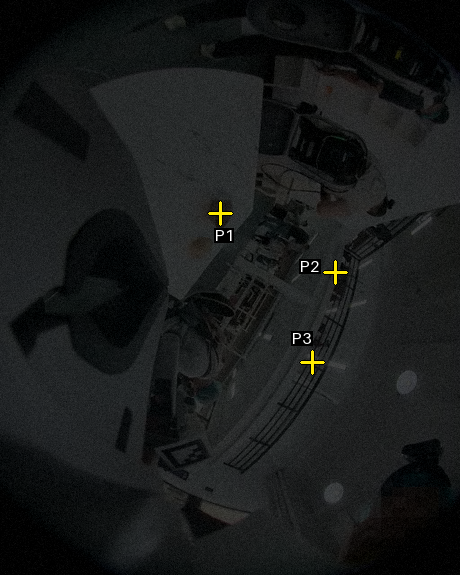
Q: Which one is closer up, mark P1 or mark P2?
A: mark P1
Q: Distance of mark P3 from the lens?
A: 3.14 m
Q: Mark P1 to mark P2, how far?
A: 4.46 m
